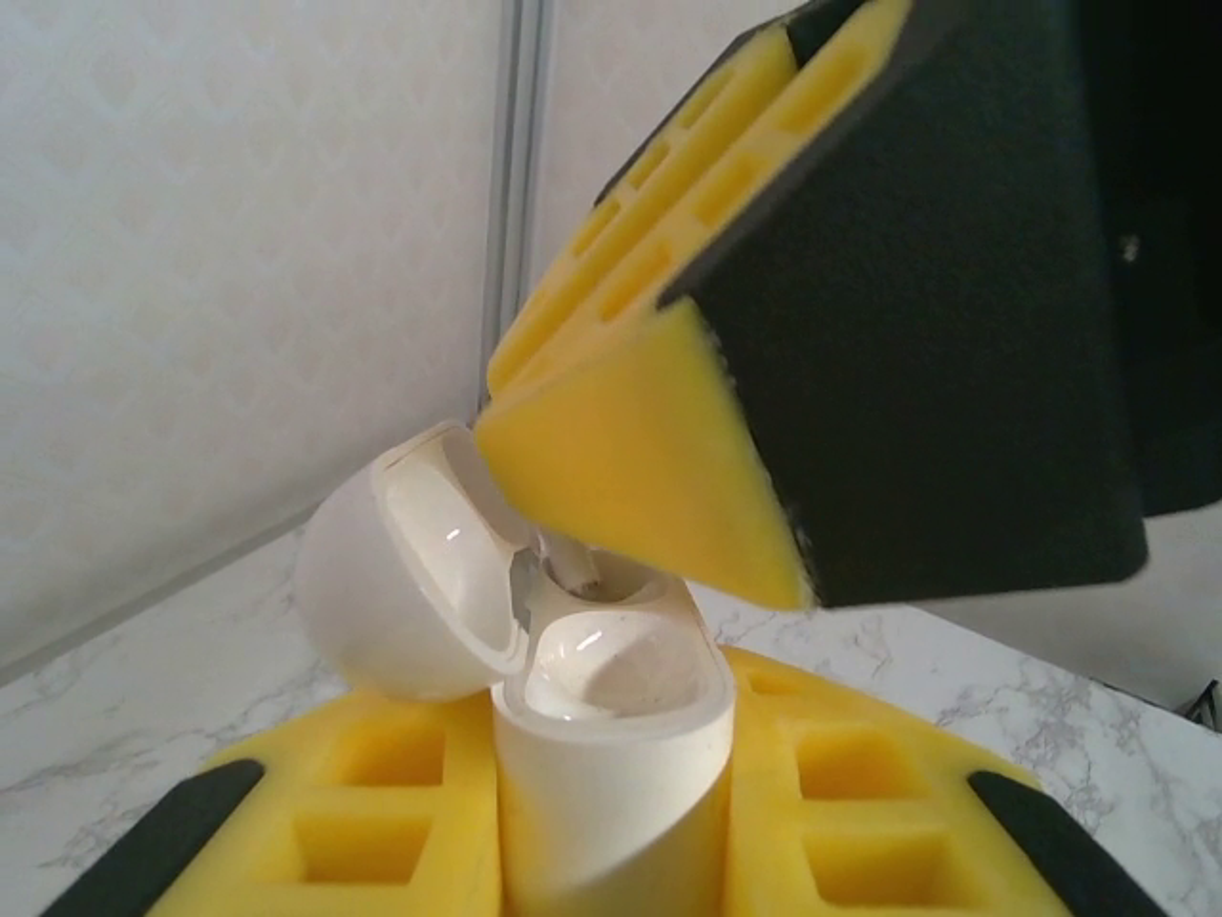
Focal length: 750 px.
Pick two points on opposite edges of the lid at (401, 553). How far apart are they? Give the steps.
Actual size: about 2.0 cm
Edges: (353, 478), (487, 685)
Size in pixels = sqrt((487 - 353)^2 + (685 - 478)^2) = 247 px
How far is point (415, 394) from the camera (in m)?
0.75
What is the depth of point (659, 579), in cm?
8.9
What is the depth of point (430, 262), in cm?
70.0
